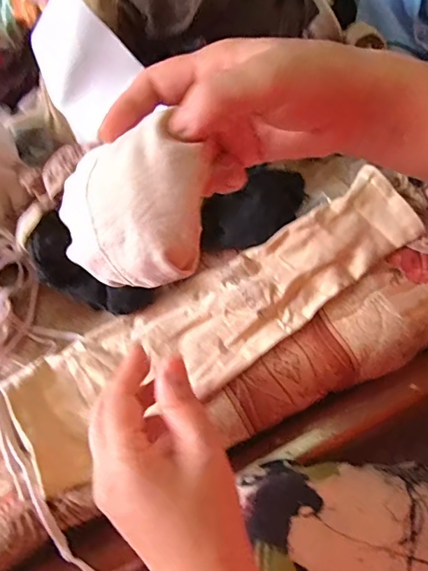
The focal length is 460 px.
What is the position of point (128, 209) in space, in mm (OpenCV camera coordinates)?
(-41, -36, 220)

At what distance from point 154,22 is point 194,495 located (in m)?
0.313

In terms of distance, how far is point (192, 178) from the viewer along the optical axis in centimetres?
22.5

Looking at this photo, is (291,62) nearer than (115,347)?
Yes

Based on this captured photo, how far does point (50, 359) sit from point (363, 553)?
25.7 cm

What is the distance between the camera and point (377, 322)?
0.361m

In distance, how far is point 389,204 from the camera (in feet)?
1.270

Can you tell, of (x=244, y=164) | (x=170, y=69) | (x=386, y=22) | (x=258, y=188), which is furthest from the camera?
(x=386, y=22)

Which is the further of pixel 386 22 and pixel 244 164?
pixel 386 22

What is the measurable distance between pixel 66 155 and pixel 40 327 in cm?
13.9

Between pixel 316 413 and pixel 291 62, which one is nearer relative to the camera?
pixel 291 62

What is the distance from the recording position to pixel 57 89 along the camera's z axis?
0.364 meters

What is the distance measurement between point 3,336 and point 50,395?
5.8 centimetres

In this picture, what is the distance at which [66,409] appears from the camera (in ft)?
1.100

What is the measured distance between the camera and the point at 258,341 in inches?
13.82

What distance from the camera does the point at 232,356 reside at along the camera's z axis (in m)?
0.349

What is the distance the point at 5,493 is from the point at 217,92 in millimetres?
291

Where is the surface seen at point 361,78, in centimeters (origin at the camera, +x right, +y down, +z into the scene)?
(7.5, -10.5, 23.4)

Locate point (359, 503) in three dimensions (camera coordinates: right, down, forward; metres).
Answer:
(0.102, 0.153, 0.321)

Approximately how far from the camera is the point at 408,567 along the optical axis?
0.999 feet

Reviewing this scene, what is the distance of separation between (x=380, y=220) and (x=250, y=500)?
244 millimetres

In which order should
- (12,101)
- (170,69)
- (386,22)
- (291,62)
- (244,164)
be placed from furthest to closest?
1. (386,22)
2. (12,101)
3. (244,164)
4. (170,69)
5. (291,62)

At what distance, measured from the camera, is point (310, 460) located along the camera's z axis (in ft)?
1.243
